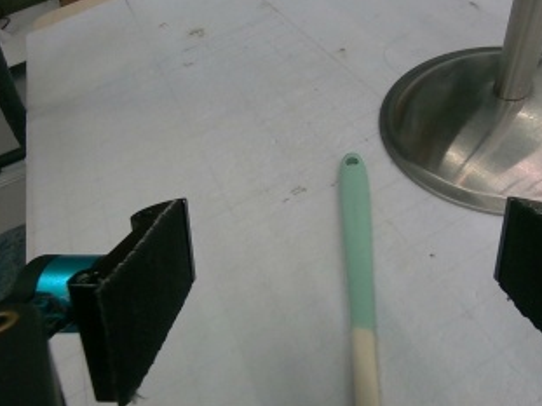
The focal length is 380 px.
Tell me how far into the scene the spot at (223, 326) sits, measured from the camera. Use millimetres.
roughly 183 mm
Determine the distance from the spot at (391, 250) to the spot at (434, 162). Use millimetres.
roughly 60 mm
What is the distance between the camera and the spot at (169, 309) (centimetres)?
roughly 9.0 cm
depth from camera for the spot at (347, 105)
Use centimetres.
roughly 26.0 cm
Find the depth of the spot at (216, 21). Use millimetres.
roughly 384 mm
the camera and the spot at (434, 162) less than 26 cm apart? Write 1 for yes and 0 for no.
1
